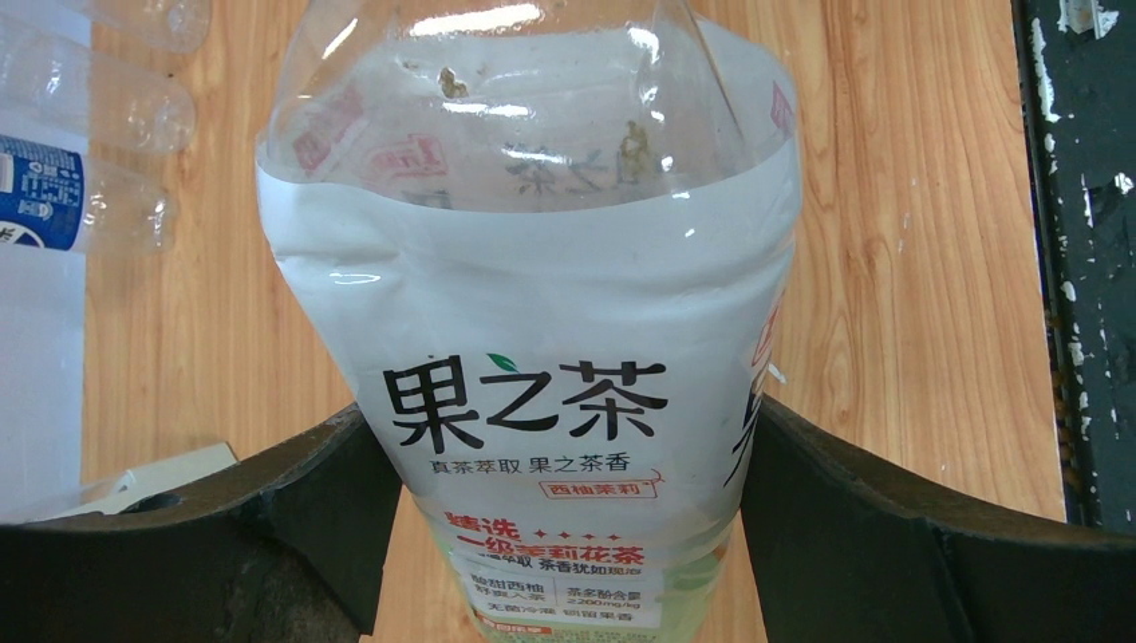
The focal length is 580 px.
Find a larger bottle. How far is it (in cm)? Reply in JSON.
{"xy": [531, 170], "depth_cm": 7.7}
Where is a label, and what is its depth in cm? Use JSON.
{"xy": [40, 168], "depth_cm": 39.2}
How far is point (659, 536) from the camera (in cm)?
11.5
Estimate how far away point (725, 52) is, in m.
0.091
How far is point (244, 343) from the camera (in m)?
0.426
